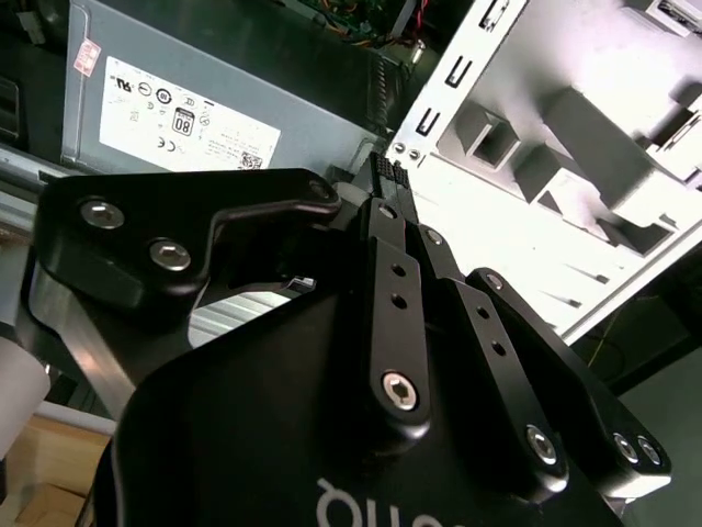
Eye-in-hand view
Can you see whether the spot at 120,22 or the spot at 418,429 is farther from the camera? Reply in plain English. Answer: The spot at 120,22 is deeper.
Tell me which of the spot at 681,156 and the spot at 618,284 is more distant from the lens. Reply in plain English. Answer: The spot at 618,284 is further away.
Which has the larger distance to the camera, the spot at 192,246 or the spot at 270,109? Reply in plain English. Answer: It would be the spot at 270,109.
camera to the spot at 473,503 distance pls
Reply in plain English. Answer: Roughly 6.8 centimetres from the viewpoint.
